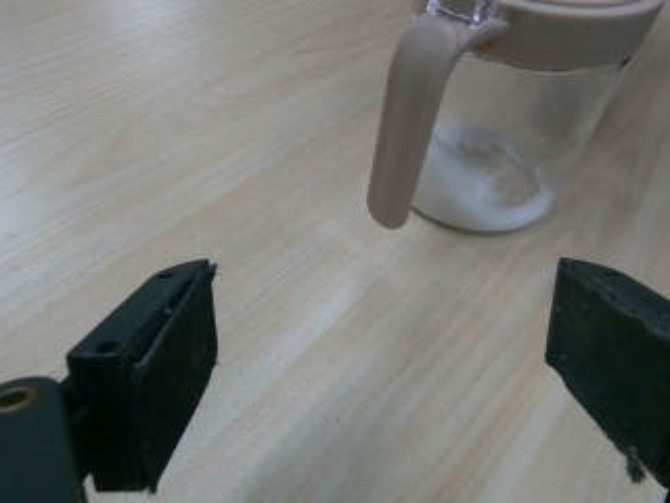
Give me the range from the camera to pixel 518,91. 148 millimeters.
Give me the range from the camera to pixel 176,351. 79 millimeters.
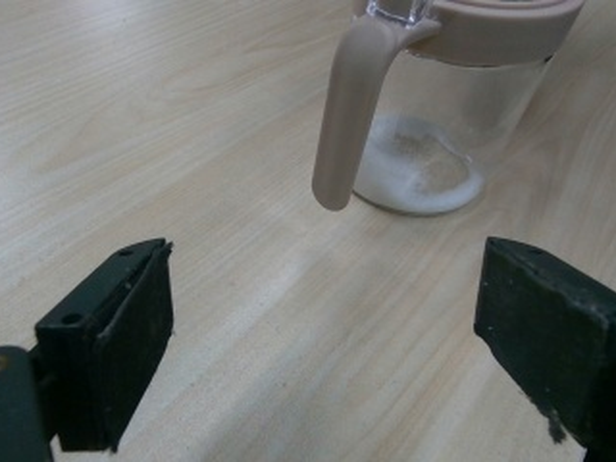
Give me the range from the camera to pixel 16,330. 145 millimeters.
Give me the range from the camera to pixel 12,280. 158 millimeters.
